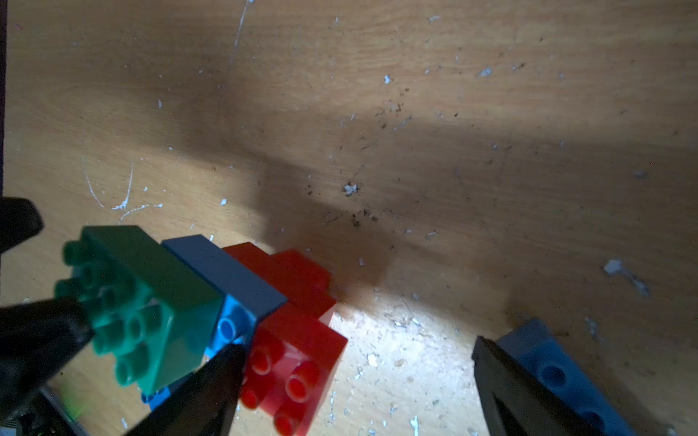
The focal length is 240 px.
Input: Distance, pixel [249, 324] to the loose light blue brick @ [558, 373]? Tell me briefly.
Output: The real-world distance between pixel [249, 324] and the loose light blue brick @ [558, 373] is approximately 10.8 cm.
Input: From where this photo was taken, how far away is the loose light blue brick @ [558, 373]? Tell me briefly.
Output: Along the camera's viewing axis, the loose light blue brick @ [558, 373] is 8.4 cm out.
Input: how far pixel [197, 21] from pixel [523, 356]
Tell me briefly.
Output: distance from pixel [197, 21] to pixel [523, 356] is roughly 26.8 cm
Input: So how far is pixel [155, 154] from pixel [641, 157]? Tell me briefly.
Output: A straight line from pixel [155, 154] to pixel [641, 157] would be 29.7 cm long.
